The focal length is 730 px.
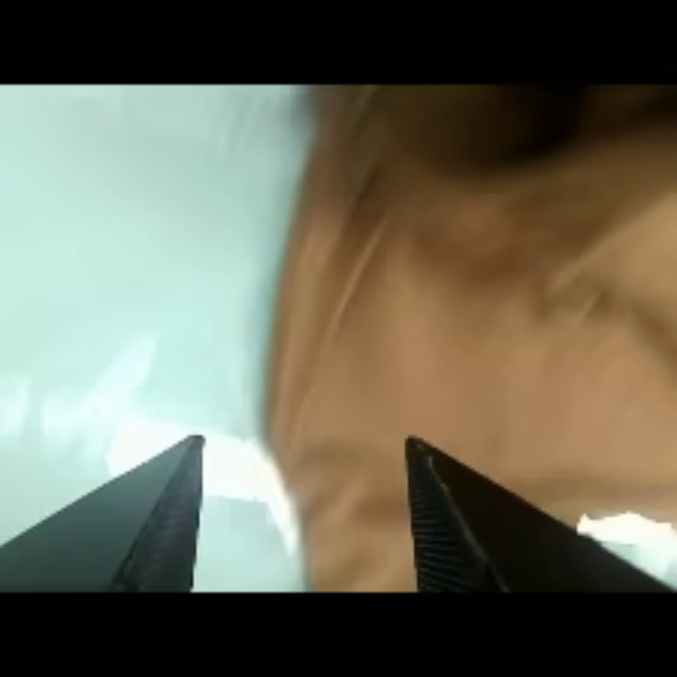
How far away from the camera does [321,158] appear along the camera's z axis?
0.24 m

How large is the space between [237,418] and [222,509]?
0.149 ft

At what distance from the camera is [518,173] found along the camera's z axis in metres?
0.28

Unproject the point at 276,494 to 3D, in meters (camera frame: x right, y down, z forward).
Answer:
(-0.016, 0.061, 0.307)

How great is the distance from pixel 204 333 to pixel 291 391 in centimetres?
4.7

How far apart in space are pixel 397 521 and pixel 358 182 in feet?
0.58

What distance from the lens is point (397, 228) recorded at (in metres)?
0.27

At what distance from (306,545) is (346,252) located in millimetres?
146

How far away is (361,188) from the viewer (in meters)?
0.25

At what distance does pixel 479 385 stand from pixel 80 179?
0.646ft

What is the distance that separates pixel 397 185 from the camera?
0.26m

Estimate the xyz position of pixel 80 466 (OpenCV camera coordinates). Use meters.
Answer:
(-0.084, 0.041, 0.259)

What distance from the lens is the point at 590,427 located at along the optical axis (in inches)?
15.29

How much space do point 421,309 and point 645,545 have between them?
1.010ft

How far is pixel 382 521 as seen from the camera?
13.77 inches

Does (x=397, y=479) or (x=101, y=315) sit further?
(x=397, y=479)

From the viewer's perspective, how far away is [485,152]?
267mm

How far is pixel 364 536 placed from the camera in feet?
1.15

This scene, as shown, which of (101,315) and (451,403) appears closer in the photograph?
(101,315)

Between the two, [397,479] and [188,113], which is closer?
[188,113]

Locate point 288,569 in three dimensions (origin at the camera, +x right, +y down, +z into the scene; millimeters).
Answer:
(-12, 102, 339)
